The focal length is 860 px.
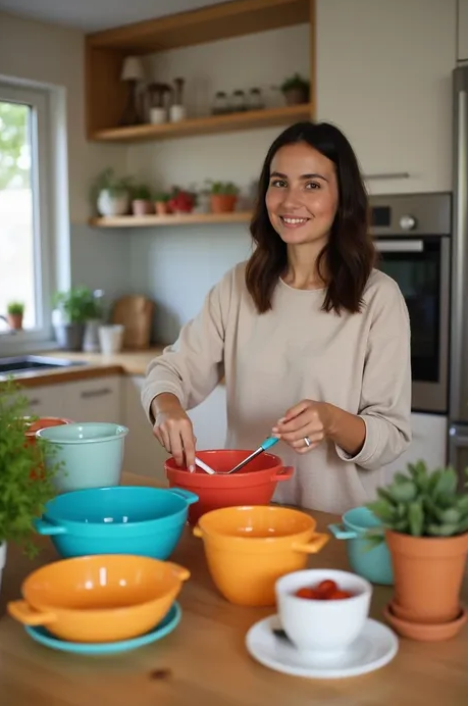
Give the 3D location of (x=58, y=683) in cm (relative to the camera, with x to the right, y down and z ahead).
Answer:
(-18, 35, 91)

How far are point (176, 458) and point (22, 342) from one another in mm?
2640

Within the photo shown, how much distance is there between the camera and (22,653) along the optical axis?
0.98 meters

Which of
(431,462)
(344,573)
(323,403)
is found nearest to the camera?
(344,573)

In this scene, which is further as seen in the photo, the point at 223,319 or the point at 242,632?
the point at 223,319

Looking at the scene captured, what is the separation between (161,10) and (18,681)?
126 inches

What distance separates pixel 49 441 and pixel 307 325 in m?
0.73

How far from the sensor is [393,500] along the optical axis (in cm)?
99

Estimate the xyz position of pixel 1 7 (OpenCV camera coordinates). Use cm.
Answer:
(-94, -140, 352)

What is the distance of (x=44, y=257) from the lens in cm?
405

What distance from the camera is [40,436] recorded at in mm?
1446

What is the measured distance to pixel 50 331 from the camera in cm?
410

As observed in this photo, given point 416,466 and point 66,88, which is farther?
point 66,88

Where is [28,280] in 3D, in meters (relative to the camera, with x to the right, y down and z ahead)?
(-0.96, -0.34, 4.05)

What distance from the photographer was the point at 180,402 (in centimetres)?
181

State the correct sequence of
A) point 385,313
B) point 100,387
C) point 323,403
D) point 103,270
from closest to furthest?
point 323,403 < point 385,313 < point 100,387 < point 103,270

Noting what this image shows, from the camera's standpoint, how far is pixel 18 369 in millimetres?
3710

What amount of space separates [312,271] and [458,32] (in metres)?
1.44

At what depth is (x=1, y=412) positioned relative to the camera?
108cm

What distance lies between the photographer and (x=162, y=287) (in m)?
4.22

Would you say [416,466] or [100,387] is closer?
[416,466]

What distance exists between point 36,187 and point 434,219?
6.34 ft

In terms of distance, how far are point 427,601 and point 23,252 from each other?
3334 mm
